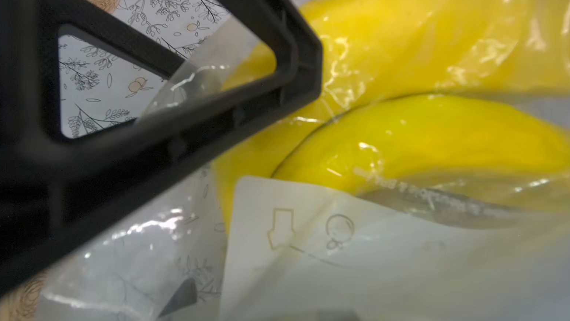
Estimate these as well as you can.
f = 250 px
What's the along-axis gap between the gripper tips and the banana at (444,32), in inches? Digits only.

1.8

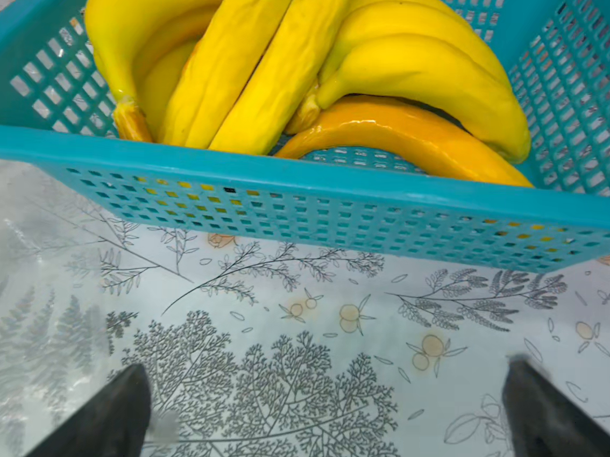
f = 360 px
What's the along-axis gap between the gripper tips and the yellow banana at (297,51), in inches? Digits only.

6.2

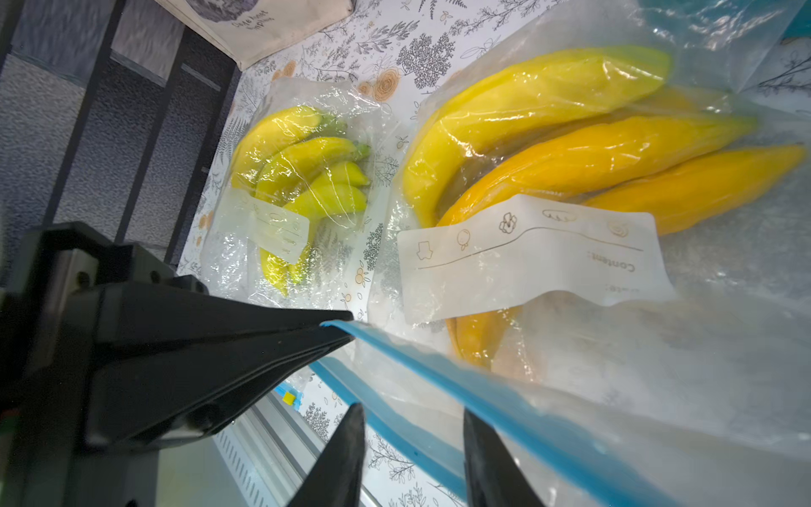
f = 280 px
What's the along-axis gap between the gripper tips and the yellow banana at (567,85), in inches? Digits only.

4.7

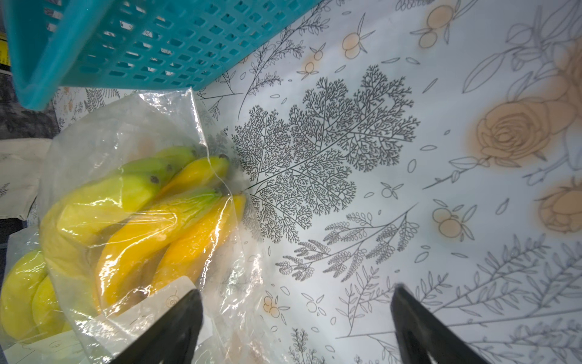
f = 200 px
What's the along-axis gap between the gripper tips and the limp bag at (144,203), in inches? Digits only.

2.3

